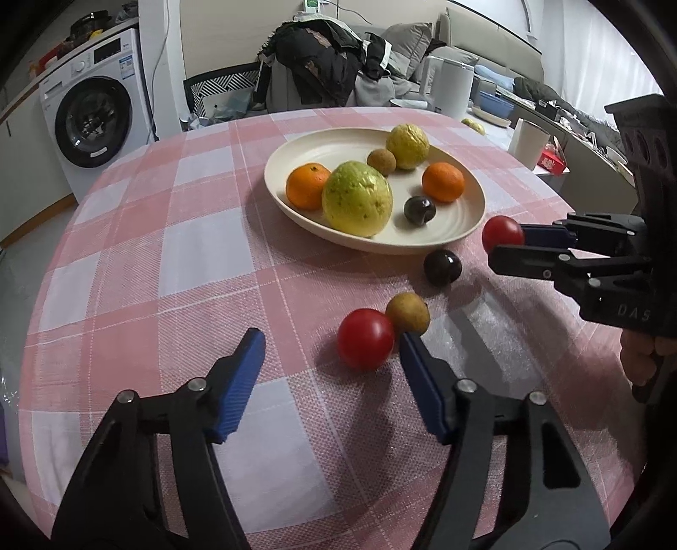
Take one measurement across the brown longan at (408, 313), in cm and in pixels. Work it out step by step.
True span ≈ 2.5 cm
Opposite edges: (396, 294), (422, 334)
Span in the image = √((422 - 396)² + (334 - 294)²) = 48 px
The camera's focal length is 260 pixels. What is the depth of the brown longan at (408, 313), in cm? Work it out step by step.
Depth = focal length × true span / span in the image = 260 × 2.5 / 48 = 13.5 cm
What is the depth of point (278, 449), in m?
0.097
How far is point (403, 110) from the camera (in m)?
0.438
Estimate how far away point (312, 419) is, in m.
0.108
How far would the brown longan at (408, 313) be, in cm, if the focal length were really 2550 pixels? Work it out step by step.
Depth = focal length × true span / span in the image = 2550 × 2.5 / 48 = 132.8 cm
